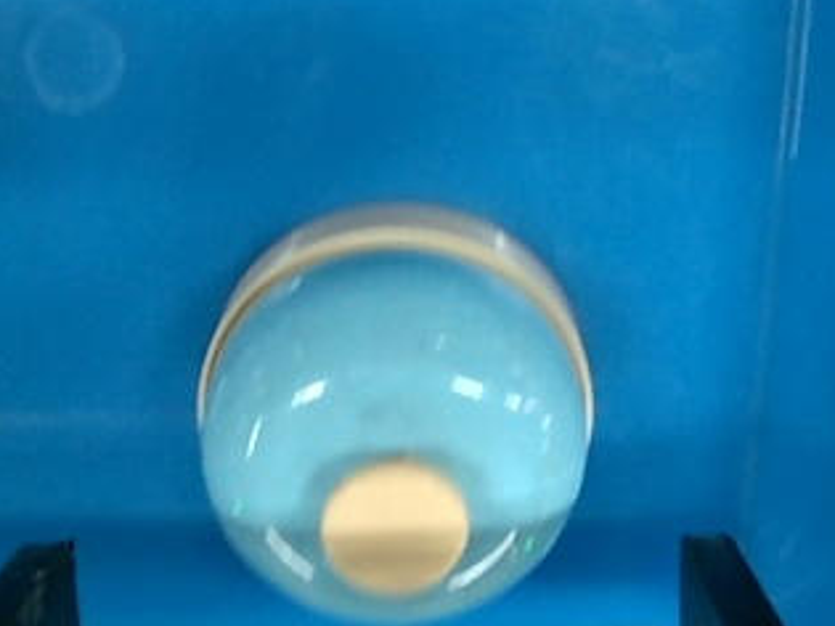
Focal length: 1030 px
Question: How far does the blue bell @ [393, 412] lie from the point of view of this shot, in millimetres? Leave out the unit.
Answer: 139

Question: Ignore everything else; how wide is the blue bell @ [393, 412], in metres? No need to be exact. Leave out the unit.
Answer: 0.06

